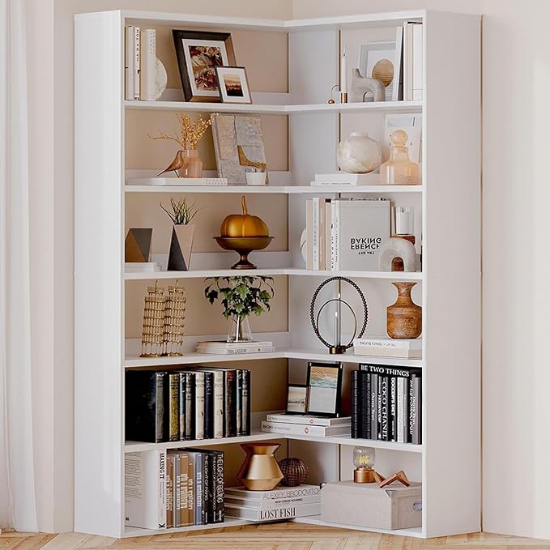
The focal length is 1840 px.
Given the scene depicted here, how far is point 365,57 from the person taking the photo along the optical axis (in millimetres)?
7094

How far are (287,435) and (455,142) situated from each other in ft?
4.33

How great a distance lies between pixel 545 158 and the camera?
656 cm

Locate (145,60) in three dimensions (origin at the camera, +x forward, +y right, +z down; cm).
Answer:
(663, -47, -77)

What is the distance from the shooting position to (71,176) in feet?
22.0

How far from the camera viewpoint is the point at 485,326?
6.81m

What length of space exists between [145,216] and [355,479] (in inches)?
50.0

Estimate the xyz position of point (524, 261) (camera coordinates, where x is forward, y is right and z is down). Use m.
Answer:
(6.66, 0.90, -0.05)

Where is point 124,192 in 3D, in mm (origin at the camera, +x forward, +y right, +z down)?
(6505, -533, -292)

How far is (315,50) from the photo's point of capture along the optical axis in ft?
24.2

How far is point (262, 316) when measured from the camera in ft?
24.5

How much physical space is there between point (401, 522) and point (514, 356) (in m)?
0.73

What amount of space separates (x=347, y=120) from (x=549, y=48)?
1.03 meters

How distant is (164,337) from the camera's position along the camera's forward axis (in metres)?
6.78

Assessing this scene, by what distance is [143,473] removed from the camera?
666 centimetres

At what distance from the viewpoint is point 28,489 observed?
6657 mm

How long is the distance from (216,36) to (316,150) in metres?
0.63

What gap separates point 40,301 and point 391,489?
1.45 meters
